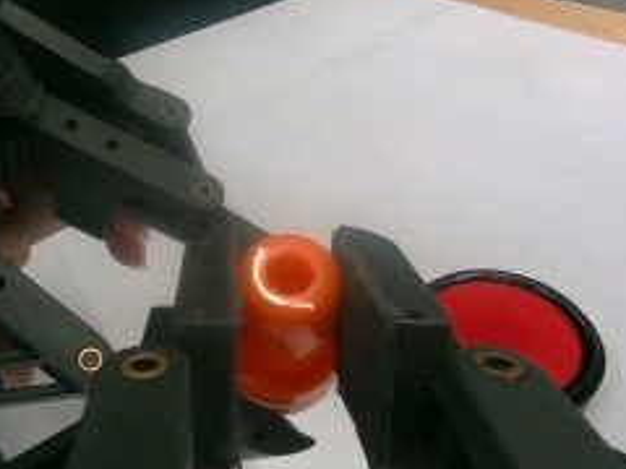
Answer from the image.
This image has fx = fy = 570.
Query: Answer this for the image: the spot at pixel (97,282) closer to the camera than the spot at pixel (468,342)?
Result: No.
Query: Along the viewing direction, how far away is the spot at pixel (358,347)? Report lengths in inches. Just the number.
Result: 3.3
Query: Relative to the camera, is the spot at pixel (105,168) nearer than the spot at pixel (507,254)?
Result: Yes.
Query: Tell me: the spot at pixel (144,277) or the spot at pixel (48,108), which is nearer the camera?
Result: spot at pixel (48,108)
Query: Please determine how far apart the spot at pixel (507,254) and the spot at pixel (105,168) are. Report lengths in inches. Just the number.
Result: 7.7
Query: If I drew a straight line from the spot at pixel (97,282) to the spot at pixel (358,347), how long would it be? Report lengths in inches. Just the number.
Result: 8.3
